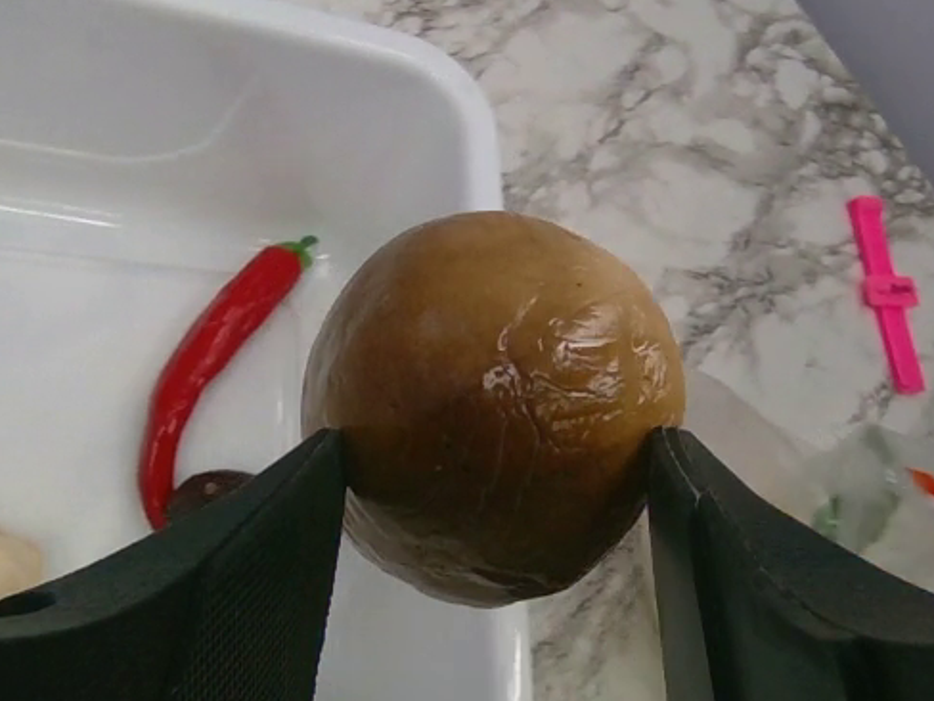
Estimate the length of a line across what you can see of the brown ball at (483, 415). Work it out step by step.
Physical span ≈ 7.1 cm
Opposite edges: (405, 582), (570, 230)
Apparent span = sqrt((570 - 405)^2 + (582 - 230)^2) = 389 px
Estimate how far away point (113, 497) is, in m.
0.369
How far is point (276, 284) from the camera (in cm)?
40.9
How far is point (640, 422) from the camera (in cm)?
14.3
